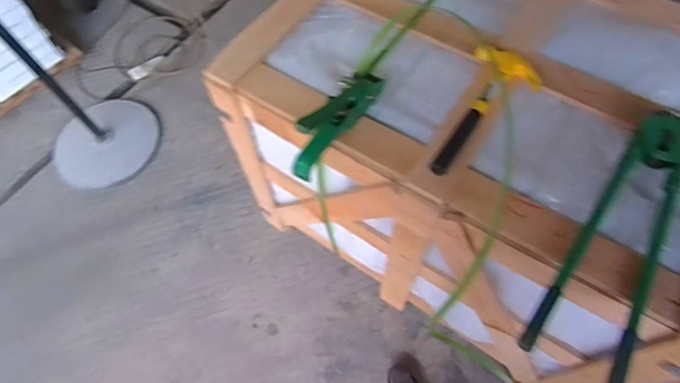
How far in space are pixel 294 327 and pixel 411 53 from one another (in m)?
0.984

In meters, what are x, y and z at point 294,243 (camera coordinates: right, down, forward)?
(-0.166, 0.190, 1.651)

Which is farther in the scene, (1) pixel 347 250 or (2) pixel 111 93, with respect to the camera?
(2) pixel 111 93

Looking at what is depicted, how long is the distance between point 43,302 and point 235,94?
4.076 feet

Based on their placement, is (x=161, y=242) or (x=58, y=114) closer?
(x=161, y=242)

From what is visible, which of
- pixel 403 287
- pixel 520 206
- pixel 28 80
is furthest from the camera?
pixel 28 80

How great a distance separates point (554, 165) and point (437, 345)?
2.903 feet

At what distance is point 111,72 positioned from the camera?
204.2 centimetres

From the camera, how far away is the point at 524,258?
2.535ft

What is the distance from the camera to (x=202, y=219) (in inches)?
68.01

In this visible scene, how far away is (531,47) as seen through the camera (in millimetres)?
1017

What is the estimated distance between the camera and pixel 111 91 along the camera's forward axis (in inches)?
81.40

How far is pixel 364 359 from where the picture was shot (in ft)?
4.831

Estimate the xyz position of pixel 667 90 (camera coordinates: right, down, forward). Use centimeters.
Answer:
(71.3, -21.9, 95.8)

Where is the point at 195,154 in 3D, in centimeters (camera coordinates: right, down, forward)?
(-59.4, -15.5, 184.6)

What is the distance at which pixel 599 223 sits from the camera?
29.85 inches

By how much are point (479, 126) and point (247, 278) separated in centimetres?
107.3

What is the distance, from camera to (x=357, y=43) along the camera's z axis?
98.2cm

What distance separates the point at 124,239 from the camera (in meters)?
1.672

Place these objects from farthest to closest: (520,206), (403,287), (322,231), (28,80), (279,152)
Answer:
1. (28,80)
2. (322,231)
3. (403,287)
4. (279,152)
5. (520,206)

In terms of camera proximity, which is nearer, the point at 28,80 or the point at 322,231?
the point at 322,231

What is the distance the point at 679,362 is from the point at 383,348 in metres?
0.898

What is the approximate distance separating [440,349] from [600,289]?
865 millimetres
